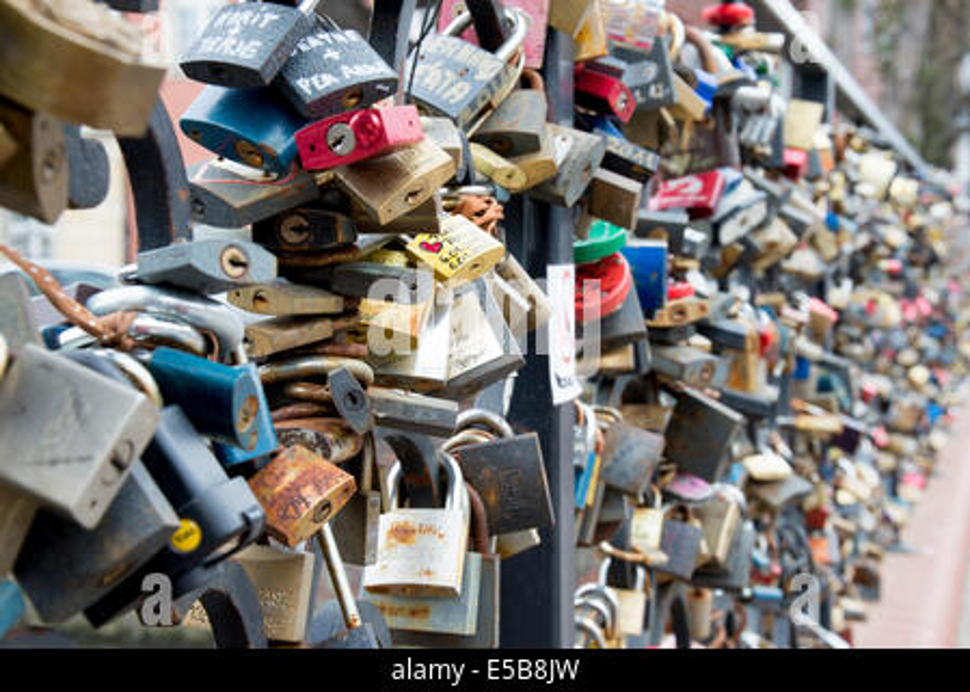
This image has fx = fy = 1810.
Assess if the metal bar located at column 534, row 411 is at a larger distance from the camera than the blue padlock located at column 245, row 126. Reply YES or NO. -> YES
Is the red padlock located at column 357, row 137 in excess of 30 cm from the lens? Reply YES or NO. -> YES
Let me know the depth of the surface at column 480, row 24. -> roughly 82.9 cm
